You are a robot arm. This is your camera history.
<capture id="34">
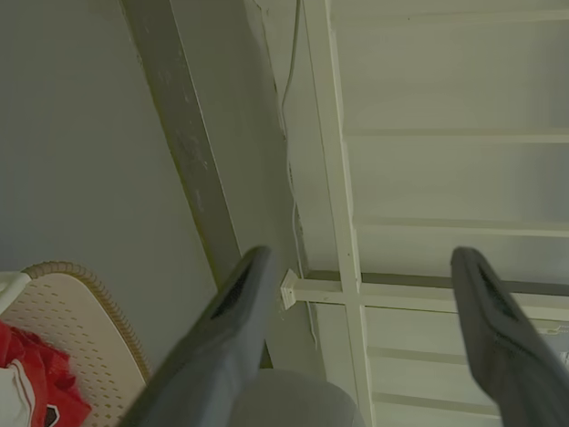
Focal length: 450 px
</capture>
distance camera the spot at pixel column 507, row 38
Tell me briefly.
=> Maybe 33.0 inches.
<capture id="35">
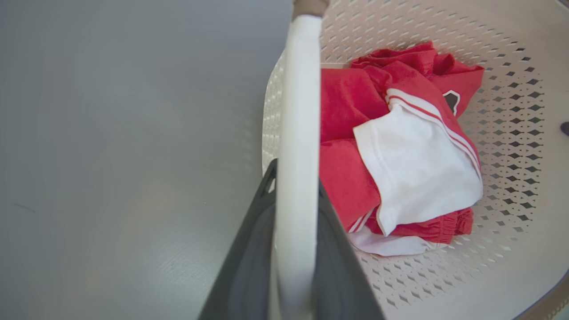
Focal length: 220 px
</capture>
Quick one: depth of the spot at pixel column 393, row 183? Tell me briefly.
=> Looks like 6.2 inches.
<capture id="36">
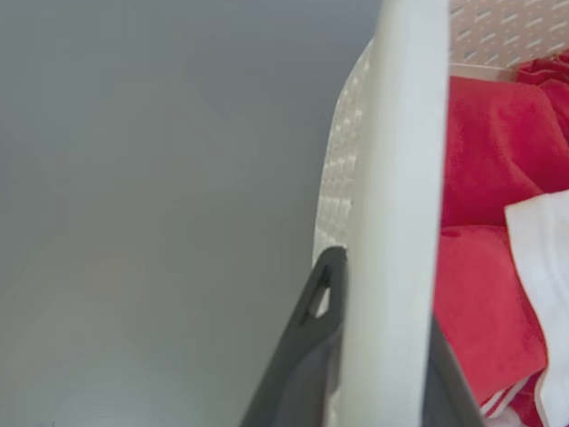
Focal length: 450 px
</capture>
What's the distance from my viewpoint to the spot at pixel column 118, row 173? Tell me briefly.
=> Roughly 7.7 inches.
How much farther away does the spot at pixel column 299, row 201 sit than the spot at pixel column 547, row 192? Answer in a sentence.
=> The spot at pixel column 299, row 201 sits 2.5 inches further back.
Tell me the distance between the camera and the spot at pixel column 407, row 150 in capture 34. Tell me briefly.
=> Around 40.5 inches.
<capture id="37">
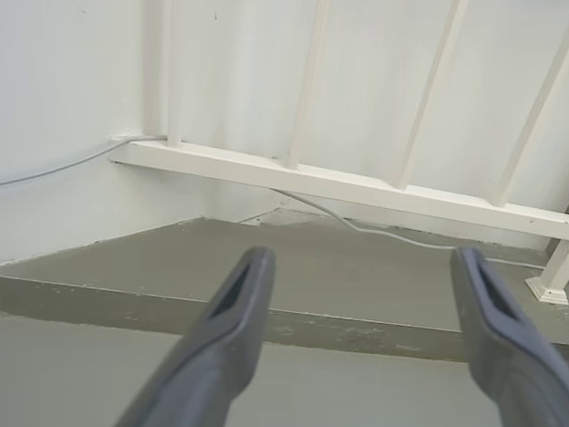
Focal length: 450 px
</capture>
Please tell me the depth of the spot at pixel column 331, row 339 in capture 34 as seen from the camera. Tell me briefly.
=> Estimated at 52.7 inches.
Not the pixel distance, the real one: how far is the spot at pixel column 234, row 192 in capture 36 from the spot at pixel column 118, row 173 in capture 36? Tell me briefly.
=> Straight line: 1.9 inches.
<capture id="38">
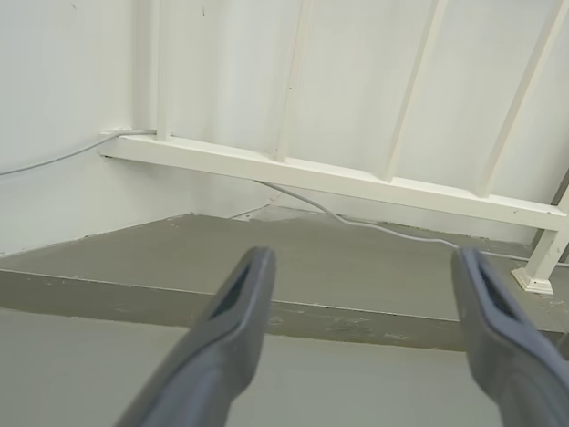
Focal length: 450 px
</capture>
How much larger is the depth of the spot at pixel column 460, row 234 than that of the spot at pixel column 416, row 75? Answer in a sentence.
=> My estimate is 14.1 inches.
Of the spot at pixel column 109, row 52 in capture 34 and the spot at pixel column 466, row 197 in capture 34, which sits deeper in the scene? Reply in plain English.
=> Looks like the spot at pixel column 466, row 197 in capture 34.
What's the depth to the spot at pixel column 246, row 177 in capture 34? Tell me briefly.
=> Roughly 33.5 inches from the viewpoint.
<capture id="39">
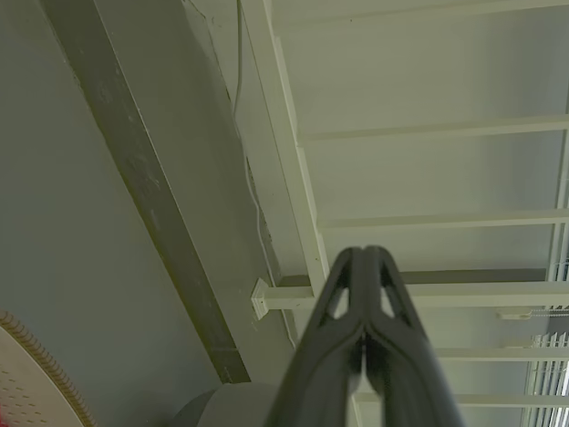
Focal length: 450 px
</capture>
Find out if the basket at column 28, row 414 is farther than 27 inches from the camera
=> No
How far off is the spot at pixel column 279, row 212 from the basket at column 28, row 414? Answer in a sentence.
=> It comes to 29.1 inches.
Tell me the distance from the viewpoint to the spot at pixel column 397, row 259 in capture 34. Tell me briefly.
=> Looks like 45.6 inches.
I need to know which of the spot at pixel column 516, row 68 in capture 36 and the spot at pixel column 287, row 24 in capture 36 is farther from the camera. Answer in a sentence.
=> The spot at pixel column 287, row 24 in capture 36 is the more distant one.
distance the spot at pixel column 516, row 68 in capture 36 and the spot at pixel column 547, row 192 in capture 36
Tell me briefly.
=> roughly 2.5 inches
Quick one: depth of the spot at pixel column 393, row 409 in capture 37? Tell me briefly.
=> About 25.7 inches from the camera.
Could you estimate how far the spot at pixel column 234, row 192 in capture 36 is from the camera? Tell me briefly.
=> Somewhere near 8.0 inches.
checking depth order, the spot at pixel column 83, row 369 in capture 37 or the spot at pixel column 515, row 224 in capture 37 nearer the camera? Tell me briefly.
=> Closer: the spot at pixel column 83, row 369 in capture 37
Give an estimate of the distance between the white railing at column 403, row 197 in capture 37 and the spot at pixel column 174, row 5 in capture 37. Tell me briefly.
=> Straight line: 17.4 inches.
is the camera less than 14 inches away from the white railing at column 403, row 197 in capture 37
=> No
